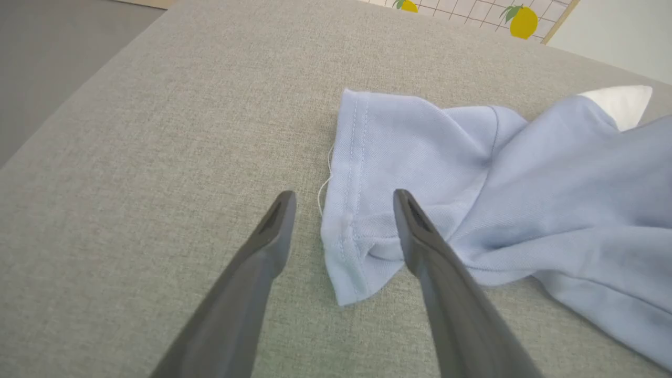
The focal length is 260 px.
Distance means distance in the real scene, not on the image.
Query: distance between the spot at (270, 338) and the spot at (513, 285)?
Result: 14.2 cm
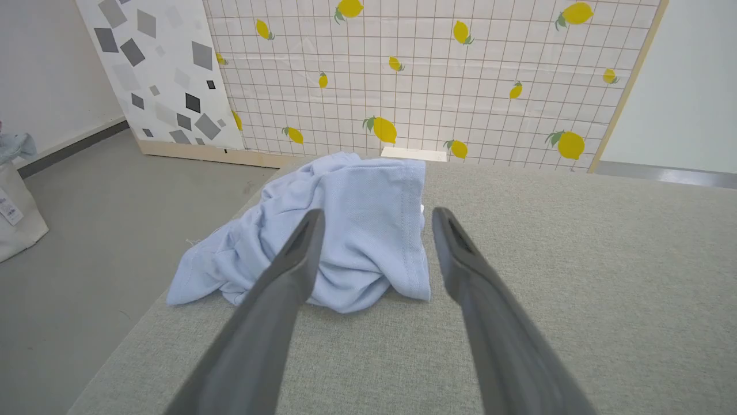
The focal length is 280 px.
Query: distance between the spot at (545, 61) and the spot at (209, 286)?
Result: 93.8 cm
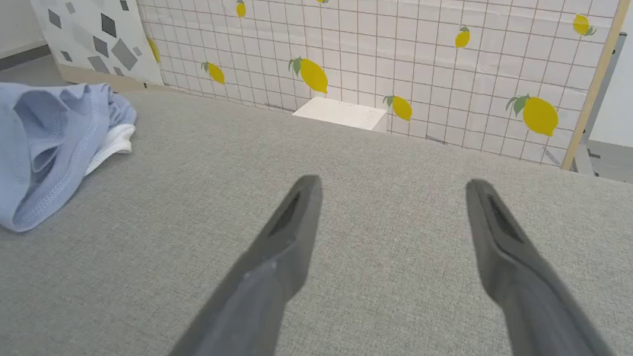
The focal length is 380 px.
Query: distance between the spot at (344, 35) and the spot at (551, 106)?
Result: 52.6 cm
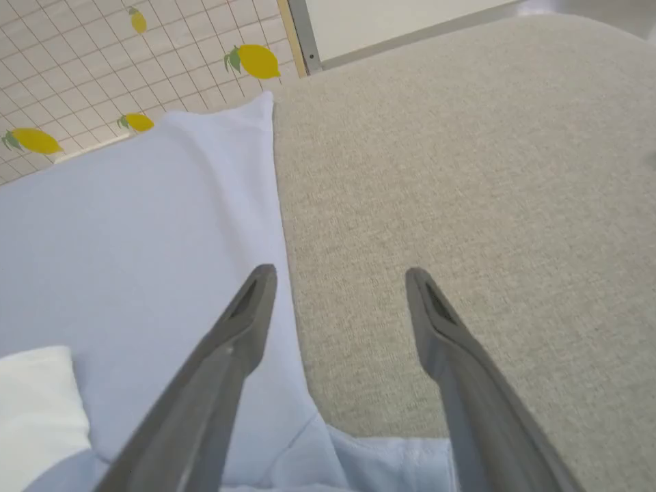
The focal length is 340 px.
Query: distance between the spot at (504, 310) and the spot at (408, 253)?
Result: 5.7 cm
